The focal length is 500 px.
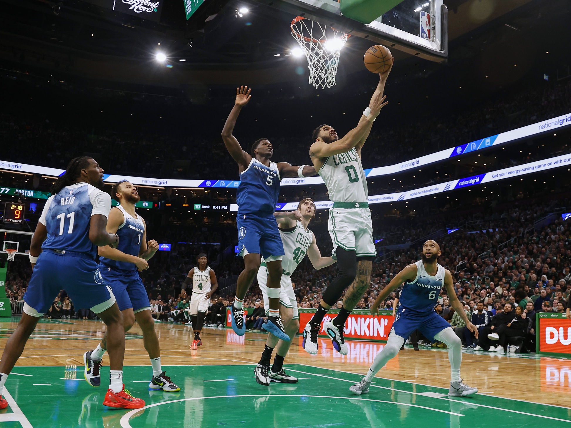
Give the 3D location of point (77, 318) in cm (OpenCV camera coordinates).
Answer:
(-1185, 595, 2840)

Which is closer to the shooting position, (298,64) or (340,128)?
(298,64)

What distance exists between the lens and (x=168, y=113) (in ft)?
125

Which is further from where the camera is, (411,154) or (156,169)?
(156,169)

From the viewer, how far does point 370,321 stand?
1620 centimetres

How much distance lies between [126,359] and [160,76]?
29681 mm

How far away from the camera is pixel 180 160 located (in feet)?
134

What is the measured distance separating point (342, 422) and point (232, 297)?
99.2ft

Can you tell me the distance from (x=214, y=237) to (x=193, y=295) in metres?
30.2

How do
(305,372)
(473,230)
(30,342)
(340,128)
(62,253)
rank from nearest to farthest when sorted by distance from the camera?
(62,253), (305,372), (30,342), (473,230), (340,128)

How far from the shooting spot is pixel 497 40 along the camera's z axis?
24918mm

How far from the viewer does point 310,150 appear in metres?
5.68

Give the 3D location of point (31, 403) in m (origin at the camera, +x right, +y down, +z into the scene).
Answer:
(-2.31, 1.73, 4.56)

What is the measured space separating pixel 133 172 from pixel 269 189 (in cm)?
3528

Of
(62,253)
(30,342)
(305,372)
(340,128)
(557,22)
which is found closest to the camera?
(62,253)

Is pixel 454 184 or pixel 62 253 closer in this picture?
pixel 62 253

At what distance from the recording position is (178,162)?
40.7 meters

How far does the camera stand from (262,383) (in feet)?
19.9

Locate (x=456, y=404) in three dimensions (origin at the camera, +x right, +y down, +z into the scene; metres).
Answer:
(1.80, 2.01, 5.20)

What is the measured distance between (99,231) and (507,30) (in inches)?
990

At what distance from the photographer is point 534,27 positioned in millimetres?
23449

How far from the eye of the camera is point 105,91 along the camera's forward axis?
114ft

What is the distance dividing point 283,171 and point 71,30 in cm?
2703
